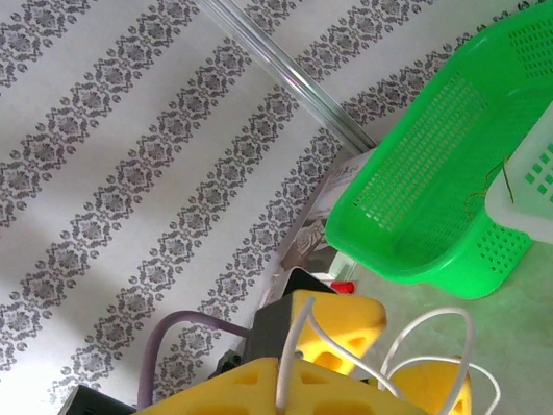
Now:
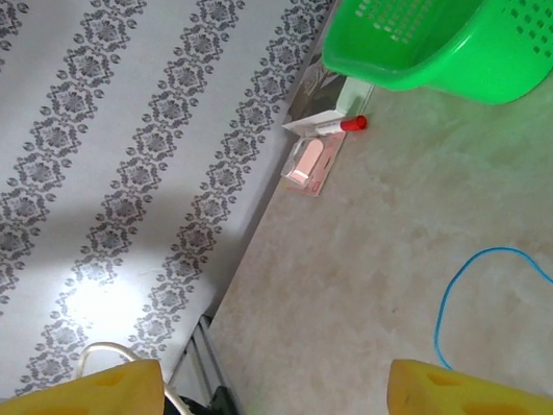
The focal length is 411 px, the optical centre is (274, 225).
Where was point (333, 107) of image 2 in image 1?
[326, 271]
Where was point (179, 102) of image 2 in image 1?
[185, 242]
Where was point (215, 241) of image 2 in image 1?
[194, 374]
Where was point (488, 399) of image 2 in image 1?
on the gripper
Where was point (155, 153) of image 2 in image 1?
[155, 284]
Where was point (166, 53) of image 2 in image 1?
[181, 200]
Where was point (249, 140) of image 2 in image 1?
[240, 282]
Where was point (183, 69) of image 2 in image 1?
[194, 214]
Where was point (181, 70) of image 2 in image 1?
[192, 215]
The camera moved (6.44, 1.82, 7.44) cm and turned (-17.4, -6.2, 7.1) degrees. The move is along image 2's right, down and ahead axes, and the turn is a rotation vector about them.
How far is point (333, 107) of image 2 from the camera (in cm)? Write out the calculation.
Match in image 1: (326, 271)
Lens distortion: small
Corrected for the turn = (326, 271) rotated by (17.4, 6.2, -7.1) degrees = (371, 135)
Parallax in x = 371 - 333 = 38 px
Pixels from centre = 371 - 274 = 97 px
Depth = (focal length * move right - pixels from centre * move ahead) / parallax = (411 * 6.44 - 97 * 7.44) / 38 = (2646.84 - 721.68) / 38 = 1925.16 / 38 = 50.7 cm
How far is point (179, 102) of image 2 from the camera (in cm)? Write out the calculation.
Match in image 1: (185, 242)
Lens distortion: small
Corrected for the turn = (185, 242) rotated by (17.4, 6.2, -7.1) degrees = (224, 124)
Parallax in x = 224 - 179 = 45 px
Pixels from centre = 224 - 274 = -50 px
Depth = (focal length * move right - pixels from centre * move ahead) / parallax = (411 * 6.44 - (-50) * 7.44) / 45 = (2646.84 - (-372)) / 45 = 3018.84 / 45 = 67.1 cm
